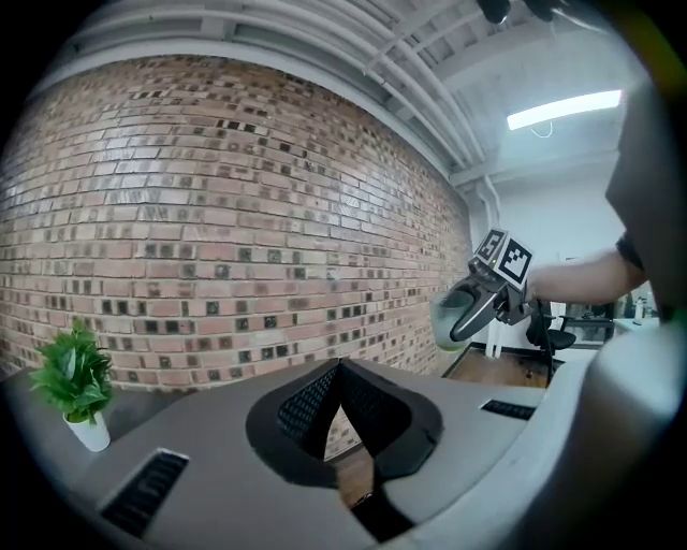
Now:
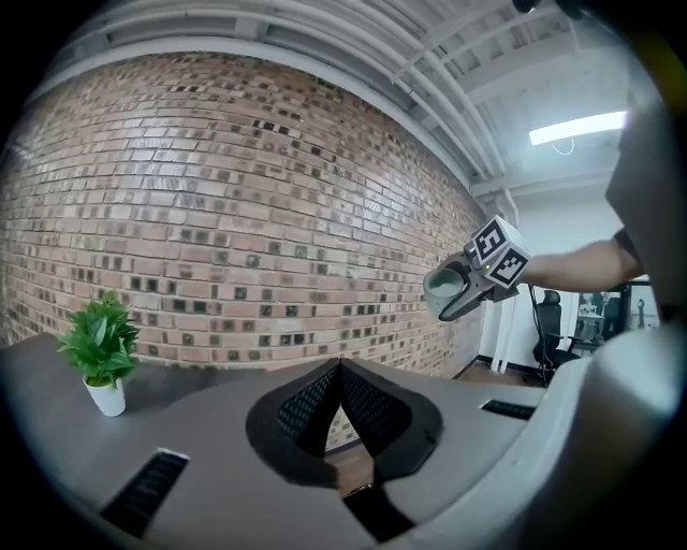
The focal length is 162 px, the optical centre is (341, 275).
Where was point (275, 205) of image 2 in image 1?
[242, 208]
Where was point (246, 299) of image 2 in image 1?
[219, 313]
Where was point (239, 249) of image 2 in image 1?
[207, 260]
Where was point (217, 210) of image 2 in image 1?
[181, 219]
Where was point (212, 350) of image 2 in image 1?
[191, 372]
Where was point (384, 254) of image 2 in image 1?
[366, 250]
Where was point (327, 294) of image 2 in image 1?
[308, 300]
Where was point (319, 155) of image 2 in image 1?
[288, 151]
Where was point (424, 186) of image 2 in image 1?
[403, 177]
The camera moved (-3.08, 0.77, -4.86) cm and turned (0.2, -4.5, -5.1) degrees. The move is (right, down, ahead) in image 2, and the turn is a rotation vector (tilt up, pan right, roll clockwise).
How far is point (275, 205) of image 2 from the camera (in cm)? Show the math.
Same point in image 1: (242, 208)
Lens distortion: too large to triangulate
Estimated depth ~ 56.6 cm
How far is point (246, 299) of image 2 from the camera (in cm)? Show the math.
Same point in image 1: (219, 313)
Lens distortion: too large to triangulate
Estimated depth ~ 52.7 cm
